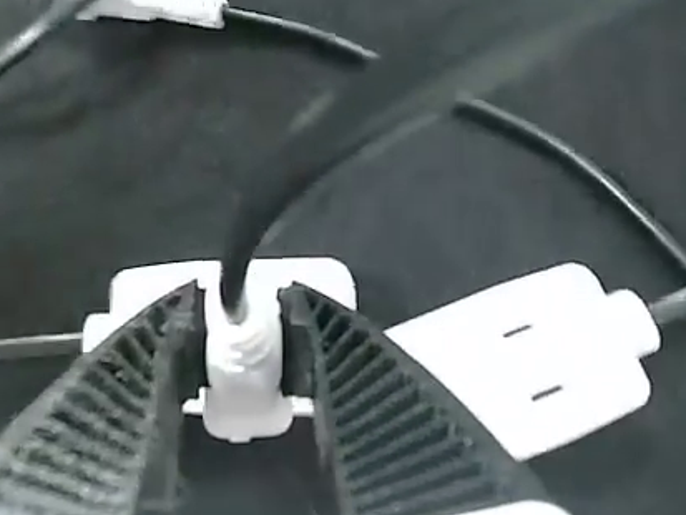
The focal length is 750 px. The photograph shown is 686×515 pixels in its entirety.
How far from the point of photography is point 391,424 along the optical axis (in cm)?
9.7

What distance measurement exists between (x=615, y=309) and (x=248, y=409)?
0.235ft

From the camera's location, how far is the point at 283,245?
0.556 ft

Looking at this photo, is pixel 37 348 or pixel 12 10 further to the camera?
pixel 12 10

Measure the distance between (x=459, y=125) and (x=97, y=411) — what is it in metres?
0.107

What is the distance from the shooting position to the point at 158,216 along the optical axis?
0.174 meters

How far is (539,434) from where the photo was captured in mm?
141

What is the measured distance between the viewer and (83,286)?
17.2 centimetres

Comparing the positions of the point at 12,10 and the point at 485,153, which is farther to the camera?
the point at 12,10

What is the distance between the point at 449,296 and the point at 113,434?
0.088 metres

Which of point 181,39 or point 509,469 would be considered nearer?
point 509,469

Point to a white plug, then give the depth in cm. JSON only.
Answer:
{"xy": [230, 377], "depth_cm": 12.3}

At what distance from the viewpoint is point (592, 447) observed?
0.154 metres

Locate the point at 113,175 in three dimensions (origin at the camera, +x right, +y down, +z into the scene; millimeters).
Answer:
(-55, -20, 178)

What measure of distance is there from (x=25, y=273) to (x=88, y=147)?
34 millimetres

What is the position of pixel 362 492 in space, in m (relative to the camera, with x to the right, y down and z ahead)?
(0.002, 0.027, 0.088)

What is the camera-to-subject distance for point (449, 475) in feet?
0.296

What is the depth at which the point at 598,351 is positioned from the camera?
144 mm
